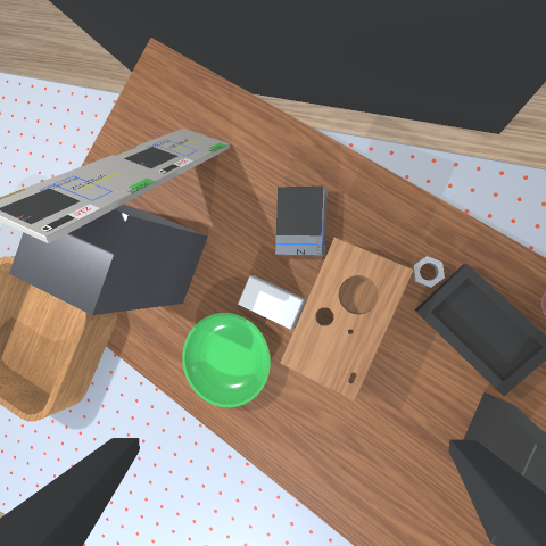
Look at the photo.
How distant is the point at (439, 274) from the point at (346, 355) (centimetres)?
11.5 centimeters.
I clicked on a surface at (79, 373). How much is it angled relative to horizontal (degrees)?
90 deg.
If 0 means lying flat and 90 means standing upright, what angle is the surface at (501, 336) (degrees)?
0 deg.
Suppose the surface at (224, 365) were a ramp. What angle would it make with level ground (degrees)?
0 deg.
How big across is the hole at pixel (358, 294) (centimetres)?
3.5 centimeters.
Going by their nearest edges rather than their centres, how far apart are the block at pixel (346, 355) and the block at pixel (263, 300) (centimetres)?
0.7 centimeters.
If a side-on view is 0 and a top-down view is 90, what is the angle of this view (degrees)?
73 deg.
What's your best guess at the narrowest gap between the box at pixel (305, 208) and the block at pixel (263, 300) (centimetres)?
3.1 centimeters.
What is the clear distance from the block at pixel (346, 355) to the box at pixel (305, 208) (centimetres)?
0.7 centimeters.
